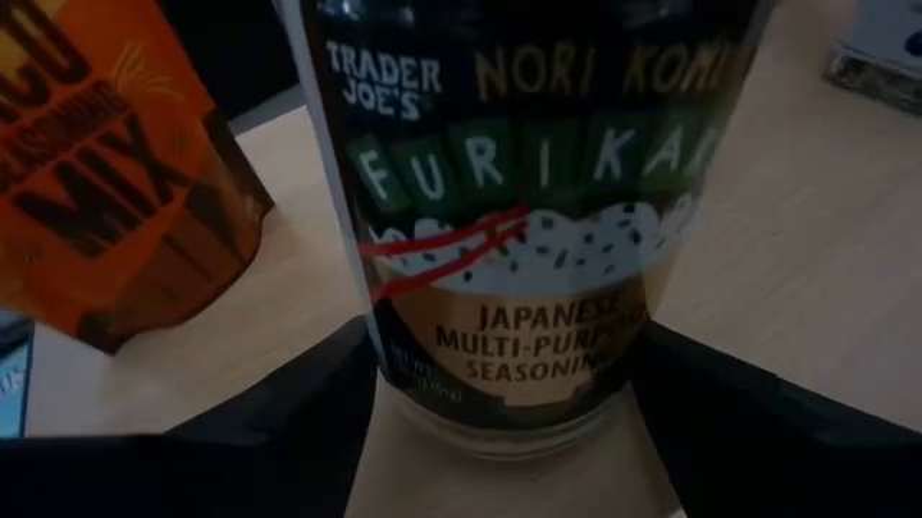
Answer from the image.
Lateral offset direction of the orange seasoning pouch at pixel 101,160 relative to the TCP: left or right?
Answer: Left, I think.
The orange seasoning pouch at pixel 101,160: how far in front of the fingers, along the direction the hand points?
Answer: Looks like 2.1cm.
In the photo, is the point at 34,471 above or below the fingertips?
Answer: In the photo, the point at 34,471 is below the fingertips.
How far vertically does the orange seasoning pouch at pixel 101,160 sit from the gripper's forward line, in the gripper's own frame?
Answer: 4.0cm up in the tool frame.
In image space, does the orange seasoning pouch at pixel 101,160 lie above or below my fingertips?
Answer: The orange seasoning pouch at pixel 101,160 appears above the fingertips in the picture.
